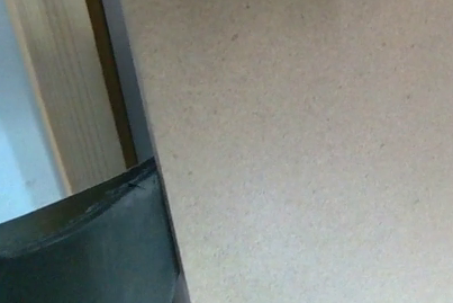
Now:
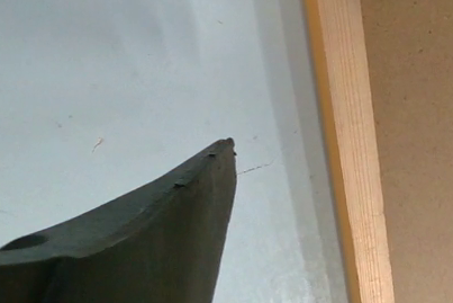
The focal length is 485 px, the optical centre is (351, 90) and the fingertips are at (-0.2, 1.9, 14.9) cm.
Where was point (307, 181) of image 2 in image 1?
[22, 191]
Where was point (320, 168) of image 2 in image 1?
[43, 170]
